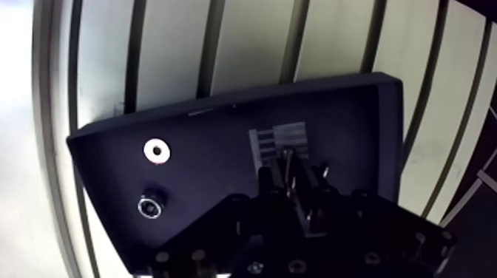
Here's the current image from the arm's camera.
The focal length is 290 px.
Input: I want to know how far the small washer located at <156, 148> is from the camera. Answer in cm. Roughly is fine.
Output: About 19 centimetres
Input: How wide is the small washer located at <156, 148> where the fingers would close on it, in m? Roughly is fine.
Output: About 0.02 metres
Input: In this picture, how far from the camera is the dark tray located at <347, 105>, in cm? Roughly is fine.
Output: About 17 centimetres
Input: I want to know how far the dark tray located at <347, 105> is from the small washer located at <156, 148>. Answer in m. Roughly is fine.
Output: About 0.13 metres
